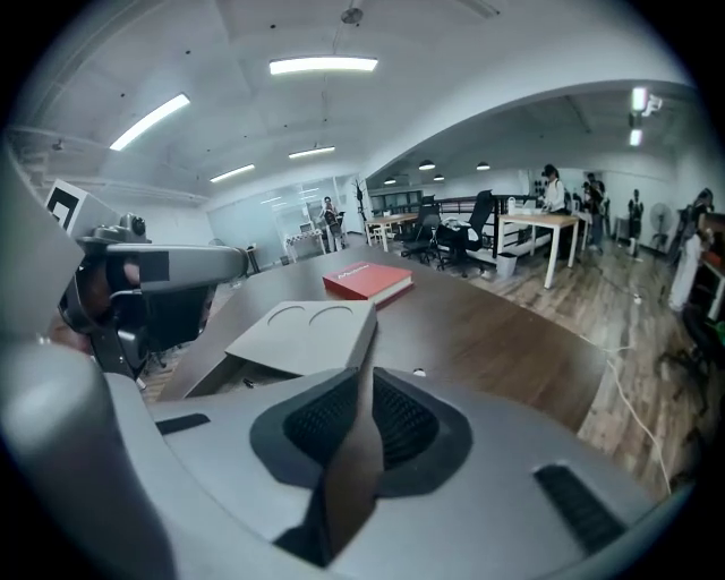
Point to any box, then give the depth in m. [307, 329], 0.28 m
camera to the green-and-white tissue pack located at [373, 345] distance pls I'd need a view that shows the green-and-white tissue pack, and this one doesn't.
